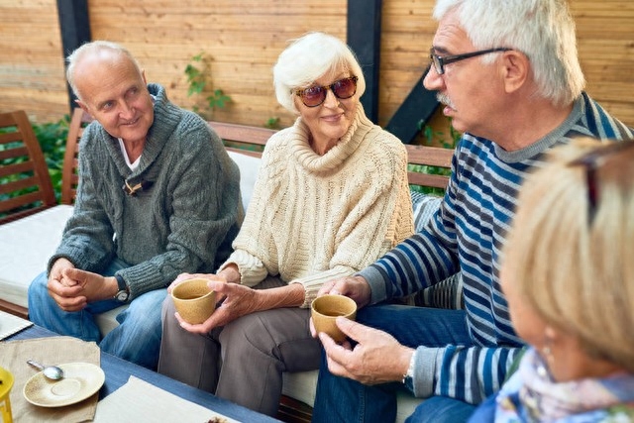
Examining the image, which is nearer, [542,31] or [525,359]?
[525,359]

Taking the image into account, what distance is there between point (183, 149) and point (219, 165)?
0.18 m

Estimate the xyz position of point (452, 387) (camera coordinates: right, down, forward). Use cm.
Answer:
(34, 45, 147)

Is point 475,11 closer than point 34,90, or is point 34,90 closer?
point 475,11

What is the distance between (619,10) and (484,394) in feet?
10.4

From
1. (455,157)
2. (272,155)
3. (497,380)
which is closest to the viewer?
(497,380)

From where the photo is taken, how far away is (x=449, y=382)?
147 centimetres

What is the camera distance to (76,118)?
3.58m

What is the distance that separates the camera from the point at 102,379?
5.06 ft

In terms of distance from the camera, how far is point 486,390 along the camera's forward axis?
1.43m

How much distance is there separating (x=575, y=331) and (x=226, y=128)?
9.07 ft

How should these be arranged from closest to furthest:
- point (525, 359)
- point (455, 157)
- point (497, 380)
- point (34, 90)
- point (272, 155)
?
point (525, 359) → point (497, 380) → point (455, 157) → point (272, 155) → point (34, 90)

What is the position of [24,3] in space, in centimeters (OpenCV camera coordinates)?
(-326, -232, 645)

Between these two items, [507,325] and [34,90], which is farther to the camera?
[34,90]

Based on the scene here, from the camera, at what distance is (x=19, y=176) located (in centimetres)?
512

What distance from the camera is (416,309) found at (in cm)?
194

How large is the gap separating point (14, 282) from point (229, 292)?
1.46 m

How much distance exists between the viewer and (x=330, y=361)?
1.60 m

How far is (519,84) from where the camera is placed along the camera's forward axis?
57.4 inches

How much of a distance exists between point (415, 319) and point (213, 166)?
1076mm

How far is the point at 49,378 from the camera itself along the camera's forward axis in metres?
1.54

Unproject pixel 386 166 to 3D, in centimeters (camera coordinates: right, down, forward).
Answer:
(25, -16, 207)

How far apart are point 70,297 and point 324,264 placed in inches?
38.3
